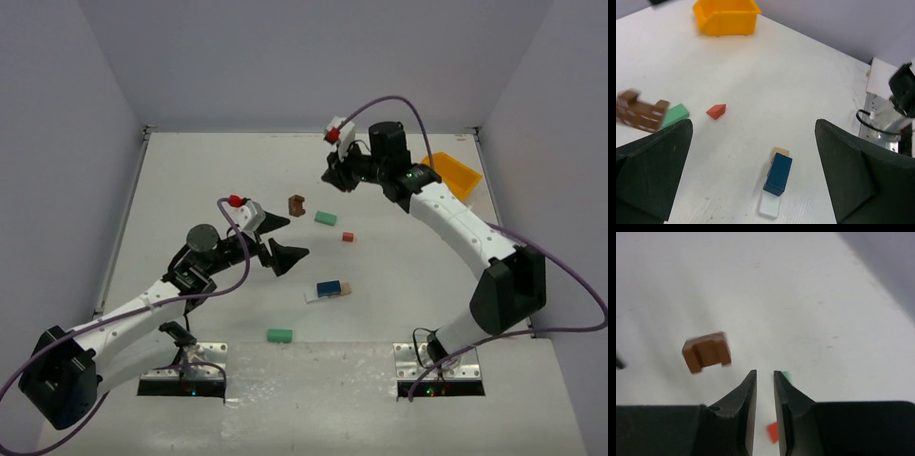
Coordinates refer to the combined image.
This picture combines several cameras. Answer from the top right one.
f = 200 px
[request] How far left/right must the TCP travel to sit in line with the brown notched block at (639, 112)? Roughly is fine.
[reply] Looks like 13 cm left.
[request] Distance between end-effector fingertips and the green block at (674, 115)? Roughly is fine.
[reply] It's 29 cm.
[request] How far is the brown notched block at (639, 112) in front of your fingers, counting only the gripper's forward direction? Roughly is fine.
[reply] Something like 6 cm.
